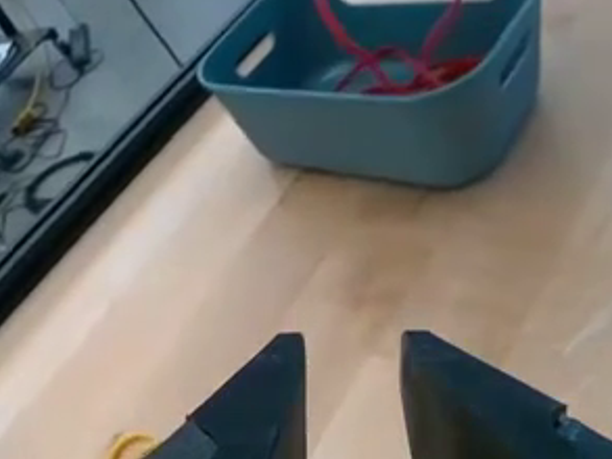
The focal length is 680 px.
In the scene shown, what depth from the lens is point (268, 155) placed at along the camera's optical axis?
35.2 centimetres

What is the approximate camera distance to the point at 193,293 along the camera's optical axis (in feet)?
1.05

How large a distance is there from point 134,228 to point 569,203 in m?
0.23

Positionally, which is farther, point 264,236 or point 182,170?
point 182,170

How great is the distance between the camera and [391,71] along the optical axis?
0.38 metres

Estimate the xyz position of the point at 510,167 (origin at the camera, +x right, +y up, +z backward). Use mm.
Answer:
(89, 27, -300)

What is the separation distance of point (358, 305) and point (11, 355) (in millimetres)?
185

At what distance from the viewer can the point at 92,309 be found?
1.113 feet

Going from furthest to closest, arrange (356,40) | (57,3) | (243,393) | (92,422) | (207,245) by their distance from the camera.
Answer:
(57,3) > (356,40) > (207,245) > (92,422) > (243,393)

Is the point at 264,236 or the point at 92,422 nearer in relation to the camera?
the point at 92,422

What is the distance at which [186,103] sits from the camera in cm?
43.6

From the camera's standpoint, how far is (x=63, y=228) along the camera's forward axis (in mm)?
383

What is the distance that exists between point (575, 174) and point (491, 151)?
35mm

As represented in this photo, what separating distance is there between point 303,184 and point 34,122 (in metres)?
2.51

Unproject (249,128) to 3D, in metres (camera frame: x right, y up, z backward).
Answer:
(-0.028, 0.050, -0.338)

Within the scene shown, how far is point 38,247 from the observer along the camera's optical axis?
0.37 metres

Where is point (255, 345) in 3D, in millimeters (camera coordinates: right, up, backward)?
(-21, -49, -283)

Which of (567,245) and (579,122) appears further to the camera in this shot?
(579,122)

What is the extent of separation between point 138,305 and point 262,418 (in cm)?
26.7

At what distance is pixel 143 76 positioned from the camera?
99.83 inches

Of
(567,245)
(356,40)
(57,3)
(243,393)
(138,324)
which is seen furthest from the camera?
(57,3)

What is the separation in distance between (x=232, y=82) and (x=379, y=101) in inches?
4.65

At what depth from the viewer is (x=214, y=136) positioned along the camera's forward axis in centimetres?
41.1
